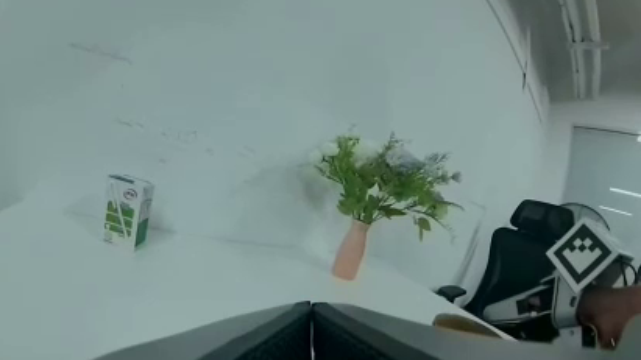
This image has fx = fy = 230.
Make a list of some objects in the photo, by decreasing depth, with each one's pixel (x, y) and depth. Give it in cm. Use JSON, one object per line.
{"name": "pink vase", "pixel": [350, 254], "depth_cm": 48.9}
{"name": "green leafy plant", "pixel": [378, 183], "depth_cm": 45.9}
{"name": "green and white box", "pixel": [128, 200], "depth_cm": 30.1}

